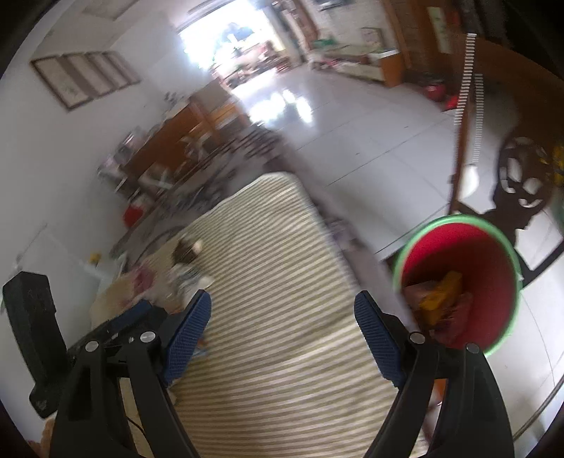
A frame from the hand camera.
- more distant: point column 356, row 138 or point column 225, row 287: Point column 356, row 138
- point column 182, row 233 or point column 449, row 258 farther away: Point column 182, row 233
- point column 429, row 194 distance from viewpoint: 39.8 inches
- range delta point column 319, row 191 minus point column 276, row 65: -133.2 inches
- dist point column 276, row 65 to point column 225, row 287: 204.8 inches
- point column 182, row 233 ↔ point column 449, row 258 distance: 24.0 inches
